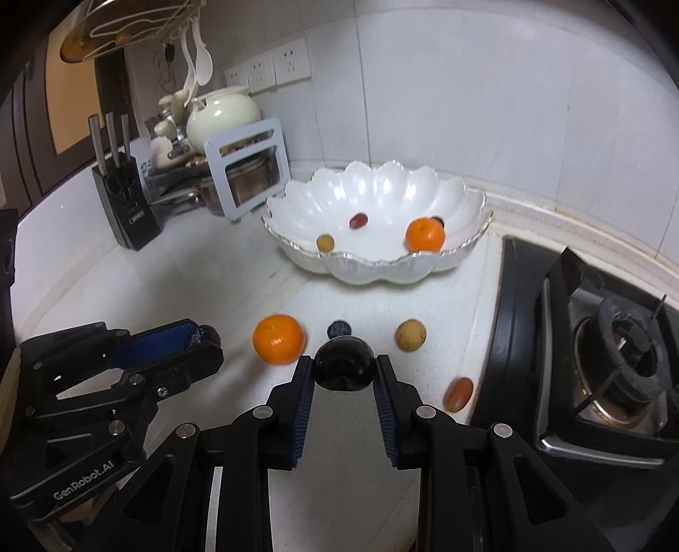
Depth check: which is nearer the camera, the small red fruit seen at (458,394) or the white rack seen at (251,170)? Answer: the small red fruit
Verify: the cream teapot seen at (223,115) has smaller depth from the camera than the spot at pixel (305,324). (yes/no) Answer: no
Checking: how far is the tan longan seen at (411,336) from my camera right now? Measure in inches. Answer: 8.2 inches
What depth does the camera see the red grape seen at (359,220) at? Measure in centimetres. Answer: 35.8 centimetres
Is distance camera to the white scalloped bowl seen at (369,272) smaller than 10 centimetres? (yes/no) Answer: no
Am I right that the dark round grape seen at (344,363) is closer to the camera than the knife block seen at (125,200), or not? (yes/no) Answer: yes
